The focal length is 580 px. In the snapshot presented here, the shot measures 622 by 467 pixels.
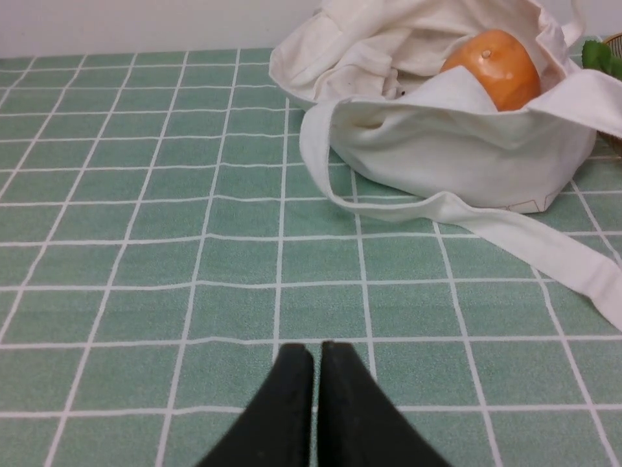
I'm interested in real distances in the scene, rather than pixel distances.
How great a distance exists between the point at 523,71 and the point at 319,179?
5.14 inches

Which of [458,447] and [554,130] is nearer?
[458,447]

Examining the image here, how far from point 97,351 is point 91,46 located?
1.166ft

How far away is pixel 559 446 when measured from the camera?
248mm

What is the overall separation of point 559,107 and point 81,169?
30.2cm

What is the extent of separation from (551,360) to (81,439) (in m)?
0.217

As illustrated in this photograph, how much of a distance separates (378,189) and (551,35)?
13.0cm

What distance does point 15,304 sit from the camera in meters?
0.310

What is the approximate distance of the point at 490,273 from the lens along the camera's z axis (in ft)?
1.052

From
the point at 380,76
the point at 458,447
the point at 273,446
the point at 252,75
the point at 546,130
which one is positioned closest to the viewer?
the point at 273,446

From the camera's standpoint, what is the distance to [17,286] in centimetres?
32.0

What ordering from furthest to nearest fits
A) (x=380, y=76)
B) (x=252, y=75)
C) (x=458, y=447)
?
(x=252, y=75), (x=380, y=76), (x=458, y=447)

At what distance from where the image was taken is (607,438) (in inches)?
9.84

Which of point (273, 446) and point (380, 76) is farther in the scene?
point (380, 76)

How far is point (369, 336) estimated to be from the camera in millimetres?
291

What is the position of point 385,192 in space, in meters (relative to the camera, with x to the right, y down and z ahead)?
(0.048, -0.026, 0.375)

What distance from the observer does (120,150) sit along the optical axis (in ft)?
1.376

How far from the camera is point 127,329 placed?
297 mm

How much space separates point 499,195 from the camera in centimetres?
34.2

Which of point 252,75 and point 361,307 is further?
point 252,75

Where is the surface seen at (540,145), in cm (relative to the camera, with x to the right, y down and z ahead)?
(12.1, -4.7, 31.4)

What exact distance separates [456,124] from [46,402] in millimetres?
238

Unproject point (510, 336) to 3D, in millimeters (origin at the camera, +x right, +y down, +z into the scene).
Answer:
(98, 51, 290)
